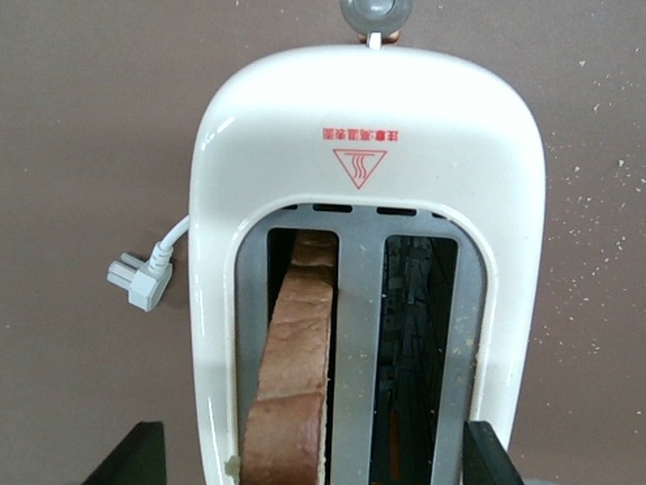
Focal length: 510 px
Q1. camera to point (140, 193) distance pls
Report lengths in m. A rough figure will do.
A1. 0.35 m

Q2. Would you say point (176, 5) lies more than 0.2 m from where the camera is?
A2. yes

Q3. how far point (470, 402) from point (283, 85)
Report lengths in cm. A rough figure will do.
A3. 13 cm

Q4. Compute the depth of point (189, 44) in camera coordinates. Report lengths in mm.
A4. 314 mm

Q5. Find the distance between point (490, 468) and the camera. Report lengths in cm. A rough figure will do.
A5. 12 cm

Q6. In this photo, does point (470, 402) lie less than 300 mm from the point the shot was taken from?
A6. yes

